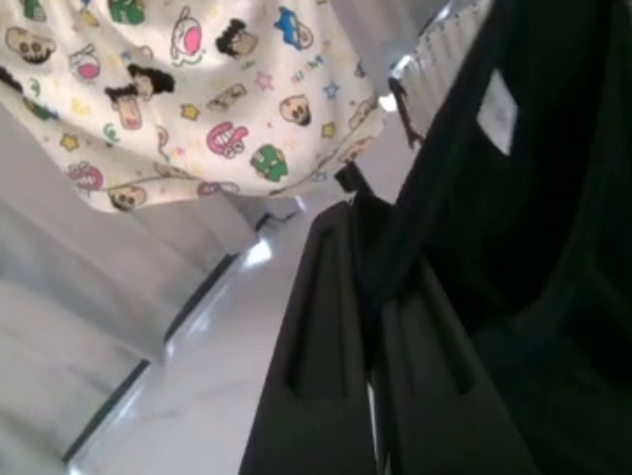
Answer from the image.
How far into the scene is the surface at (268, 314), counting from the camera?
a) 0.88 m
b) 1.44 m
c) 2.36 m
b

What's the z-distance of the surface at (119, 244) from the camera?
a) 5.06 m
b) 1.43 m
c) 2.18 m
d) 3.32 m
b

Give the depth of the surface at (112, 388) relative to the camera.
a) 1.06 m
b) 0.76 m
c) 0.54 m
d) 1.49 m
d

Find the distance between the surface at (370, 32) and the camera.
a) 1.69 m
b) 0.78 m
a

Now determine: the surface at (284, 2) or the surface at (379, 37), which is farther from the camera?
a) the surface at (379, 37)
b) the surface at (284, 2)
a

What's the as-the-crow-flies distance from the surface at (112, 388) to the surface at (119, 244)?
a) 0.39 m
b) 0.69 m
a

